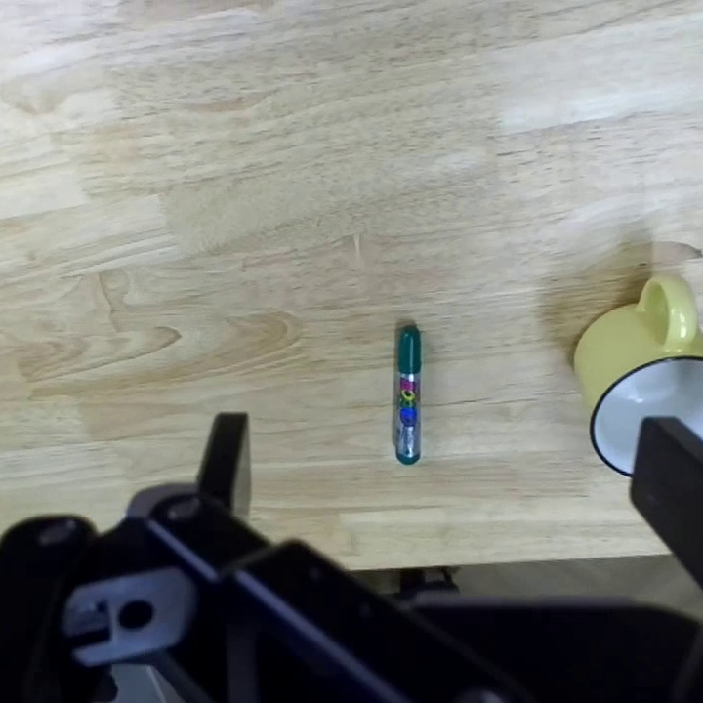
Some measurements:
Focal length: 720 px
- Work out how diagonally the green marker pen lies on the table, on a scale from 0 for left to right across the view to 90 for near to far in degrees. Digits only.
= 87
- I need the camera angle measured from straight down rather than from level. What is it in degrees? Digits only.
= 31
